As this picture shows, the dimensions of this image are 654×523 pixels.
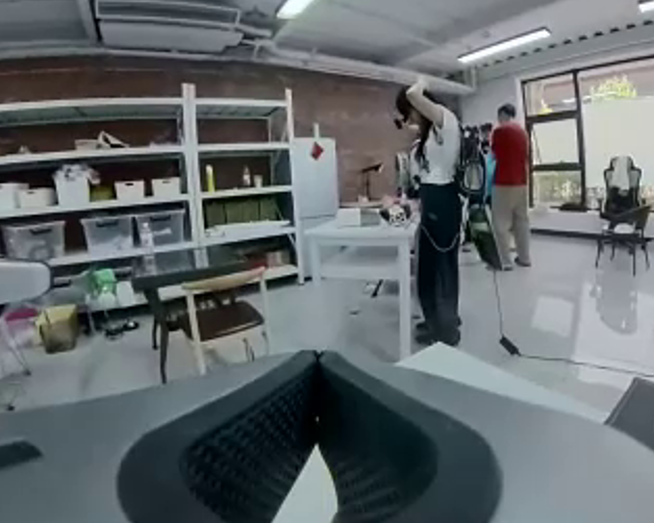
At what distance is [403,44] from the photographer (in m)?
3.604

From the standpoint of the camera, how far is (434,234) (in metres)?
1.714

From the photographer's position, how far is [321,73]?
11.832 ft

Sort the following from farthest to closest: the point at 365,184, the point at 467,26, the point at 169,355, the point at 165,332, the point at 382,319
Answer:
the point at 365,184 > the point at 467,26 > the point at 382,319 > the point at 169,355 > the point at 165,332

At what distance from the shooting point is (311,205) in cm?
321.3

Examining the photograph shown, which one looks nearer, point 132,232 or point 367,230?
point 367,230

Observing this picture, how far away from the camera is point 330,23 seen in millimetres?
2960

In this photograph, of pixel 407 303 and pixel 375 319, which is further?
pixel 375 319

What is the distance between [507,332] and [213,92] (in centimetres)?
354.0

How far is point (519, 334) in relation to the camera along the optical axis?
193.7 cm

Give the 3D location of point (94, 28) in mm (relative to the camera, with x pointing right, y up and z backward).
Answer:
(-2239, 2109, -2053)

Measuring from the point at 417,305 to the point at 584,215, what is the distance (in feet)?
11.222

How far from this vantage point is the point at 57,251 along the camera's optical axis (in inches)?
83.62

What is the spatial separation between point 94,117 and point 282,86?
2122 mm

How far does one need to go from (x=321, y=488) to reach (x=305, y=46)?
14.487 ft

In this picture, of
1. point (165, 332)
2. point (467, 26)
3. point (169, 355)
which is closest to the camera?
point (165, 332)

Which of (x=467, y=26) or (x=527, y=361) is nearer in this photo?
(x=527, y=361)

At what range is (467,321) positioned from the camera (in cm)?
218.7

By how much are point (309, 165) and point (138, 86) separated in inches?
78.40

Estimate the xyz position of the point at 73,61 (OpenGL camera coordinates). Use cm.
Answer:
(-257.3, 189.0, -223.0)

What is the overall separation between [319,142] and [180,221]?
1.607 m

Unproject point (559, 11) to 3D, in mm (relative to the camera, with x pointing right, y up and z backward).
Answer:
(2700, 2716, -2384)

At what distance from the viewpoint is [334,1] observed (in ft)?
8.111
